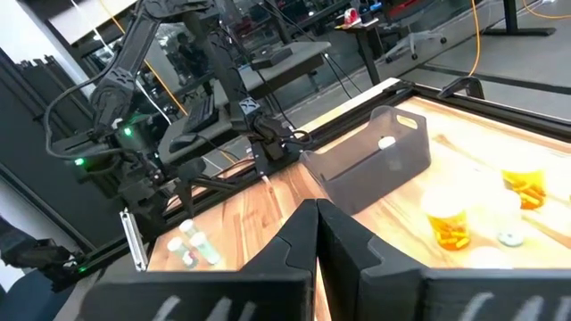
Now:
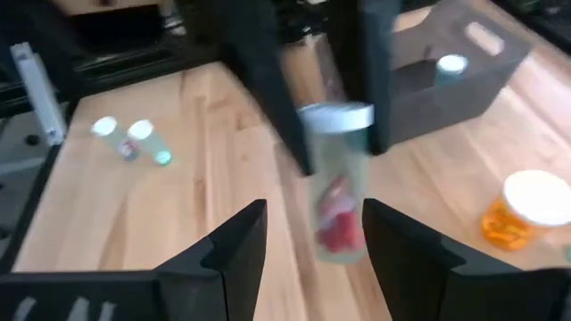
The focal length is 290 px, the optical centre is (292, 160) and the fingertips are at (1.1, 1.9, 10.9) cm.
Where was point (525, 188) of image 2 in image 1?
[435, 197]
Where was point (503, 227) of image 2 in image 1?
[450, 234]
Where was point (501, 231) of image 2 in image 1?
[448, 237]
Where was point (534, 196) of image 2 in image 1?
[441, 201]
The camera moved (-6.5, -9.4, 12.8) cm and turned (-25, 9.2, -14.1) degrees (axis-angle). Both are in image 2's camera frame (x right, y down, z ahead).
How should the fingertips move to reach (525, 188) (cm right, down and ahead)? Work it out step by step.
Match in image 1: (435, 197)
Lens distortion: small
Without the rotation = (435, 197) rotated by (25, -9.2, 14.1) degrees = (385, 98)
Shift in x = 385 − 525 = -140 px
Pixels from centre = 385 − 292 = 93 px
Depth = (focal length × move right − pixels from centre × move ahead) ÷ shift = (290 × (-6.5) − 93 × 12.8) ÷ (-140) = (-1885 − 1190.4) ÷ (-140) = -3075.4 ÷ (-140) = 22.0 cm
Right of the camera ≈ 18.0 cm
Down from the camera ≈ 2.2 cm
Offset = (right, down, depth) − fingertips = (18.0, 2.2, 22.0) − (1.1, 1.9, 10.9) = (16.9, 0.3, 11.1) cm
Is that point where the fingertips would close? no
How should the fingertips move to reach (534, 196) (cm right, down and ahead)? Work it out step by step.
Match in image 1: (441, 201)
Lens distortion: small
Without the rotation = (441, 201) rotated by (25, -9.2, 14.1) degrees = (389, 103)
Shift in x = 389 − 534 = -145 px
Pixels from centre = 389 − 292 = 97 px
Depth = (focal length × move right − pixels from centre × move ahead) ÷ shift = (290 × (-6.5) − 97 × 12.8) ÷ (-145) = (-1885 − 1241.6) ÷ (-145) = -3126.6 ÷ (-145) = 21.6 cm
Right of the camera ≈ 18.3 cm
Down from the camera ≈ 2.7 cm
Offset = (right, down, depth) − fingertips = (18.3, 2.7, 21.6) − (1.1, 1.9, 10.9) = (17.2, 0.8, 10.7) cm
Is that point where the fingertips would close? no
